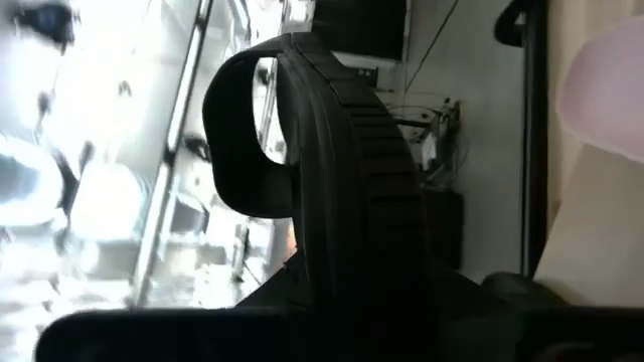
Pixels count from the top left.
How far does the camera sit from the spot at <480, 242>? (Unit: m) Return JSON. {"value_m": 2.28}
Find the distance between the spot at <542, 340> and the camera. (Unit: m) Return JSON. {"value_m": 0.04}
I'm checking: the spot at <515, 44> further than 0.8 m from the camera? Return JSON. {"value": false}
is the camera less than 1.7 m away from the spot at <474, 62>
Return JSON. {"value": false}
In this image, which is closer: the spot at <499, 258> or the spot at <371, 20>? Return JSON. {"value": "spot at <499, 258>"}
